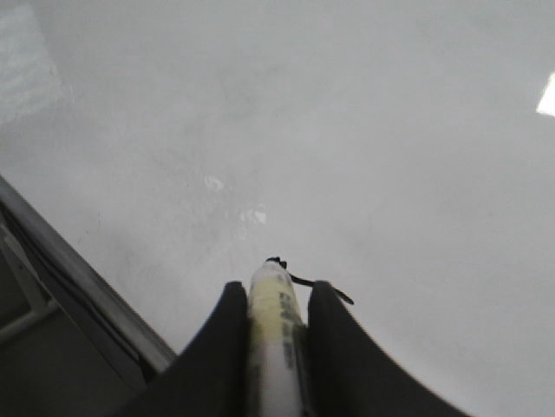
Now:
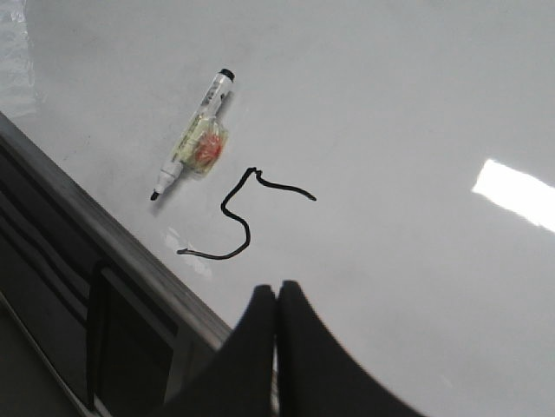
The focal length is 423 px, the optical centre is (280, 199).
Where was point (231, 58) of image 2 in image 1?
[235, 113]
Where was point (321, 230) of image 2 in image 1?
hidden
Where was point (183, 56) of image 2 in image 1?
[182, 110]
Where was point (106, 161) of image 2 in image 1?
[119, 244]
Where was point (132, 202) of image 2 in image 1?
[152, 295]
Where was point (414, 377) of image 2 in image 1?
out of view
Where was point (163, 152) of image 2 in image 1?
[176, 234]
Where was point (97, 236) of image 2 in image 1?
[123, 335]
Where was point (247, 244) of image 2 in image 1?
hidden
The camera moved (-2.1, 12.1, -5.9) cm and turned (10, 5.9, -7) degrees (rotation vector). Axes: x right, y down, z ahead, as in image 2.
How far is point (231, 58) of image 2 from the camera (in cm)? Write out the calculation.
In image 1: (235, 113)
Lens distortion: small
Corrected for the turn = (235, 113) rotated by (-10, -5.9, 7) degrees = (198, 180)
Parallax in y = 180 - 58 = 122 px
Pixels from centre = 180 - 199 = -19 px
Depth = (focal length * move down - pixels from centre * move ahead) / parallax = (423 * 12.1 - (-19) * (-5.9)) / 122 = (5118.3 - 112.1) / 122 = 5006.2 / 122 = 41.0 cm
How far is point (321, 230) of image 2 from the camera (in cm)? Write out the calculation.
In image 1: hidden, so can't triangulate
Depth: about 32.1 cm
